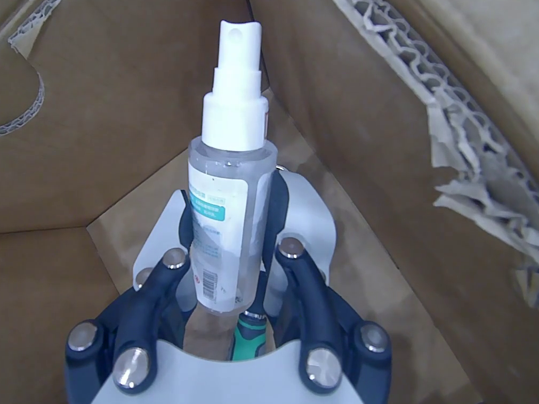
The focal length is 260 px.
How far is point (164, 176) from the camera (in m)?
0.234
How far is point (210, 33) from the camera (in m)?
0.127
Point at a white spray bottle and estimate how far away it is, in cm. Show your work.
Pixel: (232, 162)
Edges: (188, 167), (274, 167)
Span in pixels = 274 - 188 = 86 px
Actual span ≈ 3.3 cm
Distance from the camera = focal length · actual span / span in pixels = 260 · 3.3 / 86 = 10.0 cm
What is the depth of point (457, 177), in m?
0.061
